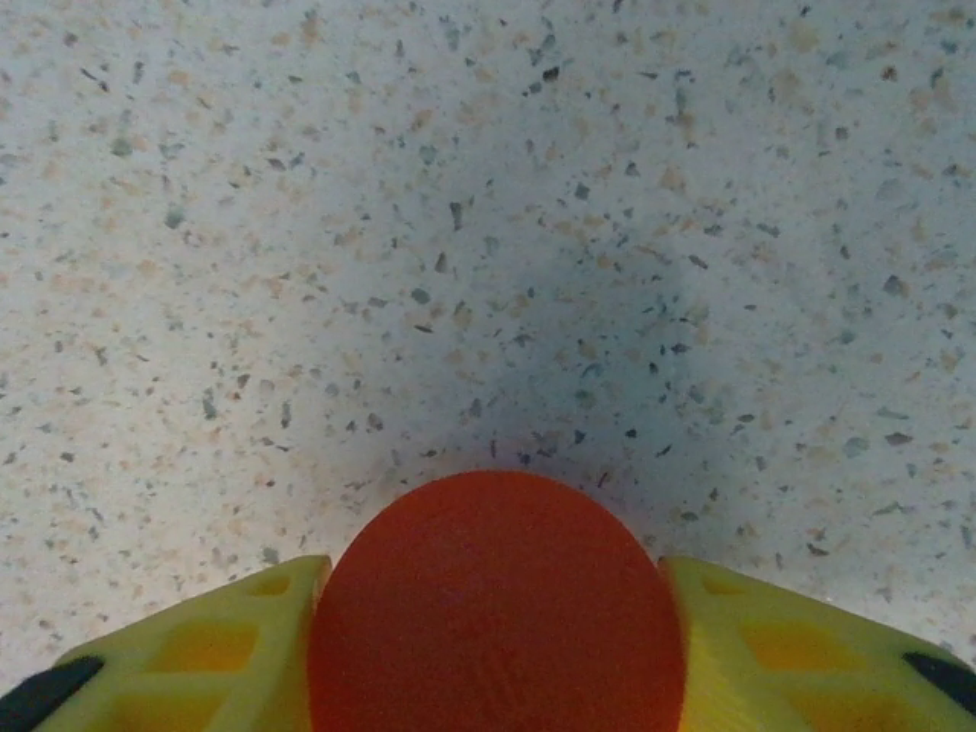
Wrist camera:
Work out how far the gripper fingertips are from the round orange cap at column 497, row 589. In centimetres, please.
1.6 cm

